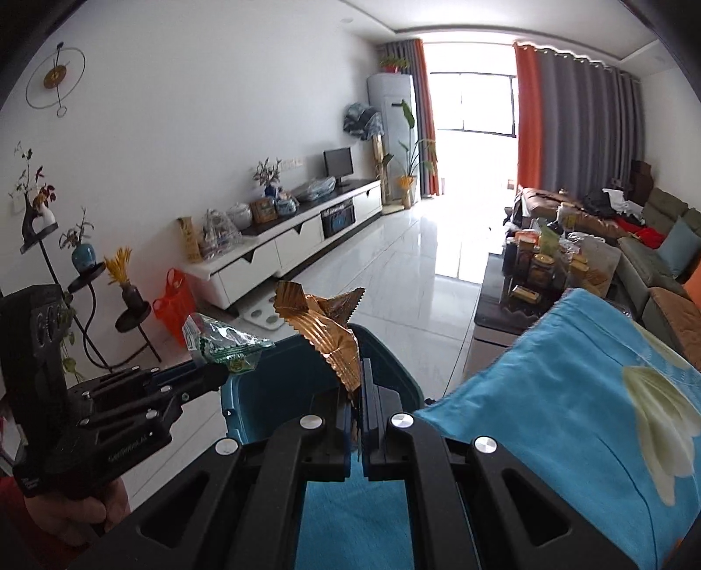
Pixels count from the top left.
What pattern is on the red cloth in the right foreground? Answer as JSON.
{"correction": "the cloth is blue, not red", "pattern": "large pale flower"}

Give me the depth of the blue flowered cloth at pixel (569, 416).
Roughly 15 centimeters.

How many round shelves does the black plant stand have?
The stand has three round shelves in view.

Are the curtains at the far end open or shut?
They are open, letting in bright light.

